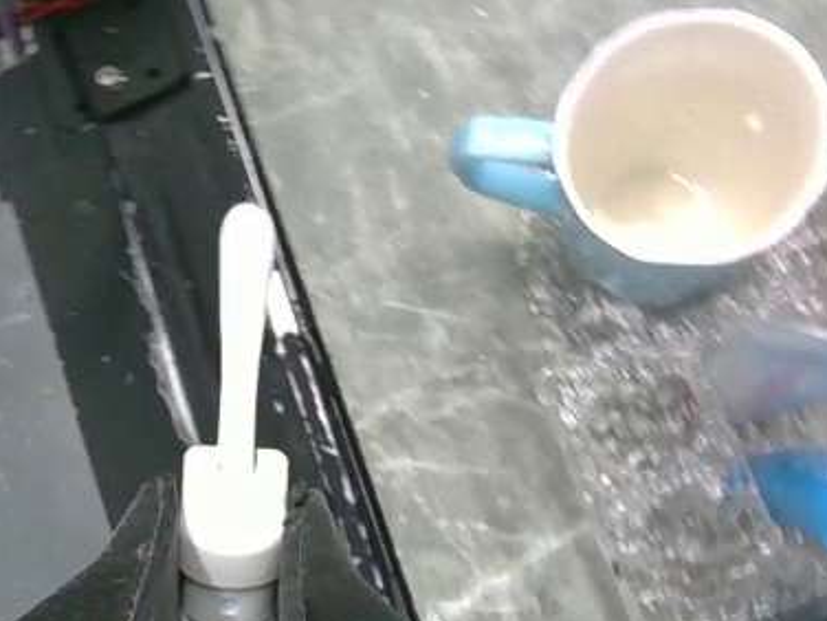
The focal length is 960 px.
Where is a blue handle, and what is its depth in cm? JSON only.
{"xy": [502, 144], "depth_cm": 32.1}
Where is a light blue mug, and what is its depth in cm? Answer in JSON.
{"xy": [676, 164], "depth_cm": 36.0}
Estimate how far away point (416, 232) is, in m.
0.434
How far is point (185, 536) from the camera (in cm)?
12.3
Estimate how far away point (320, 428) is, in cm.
43.7
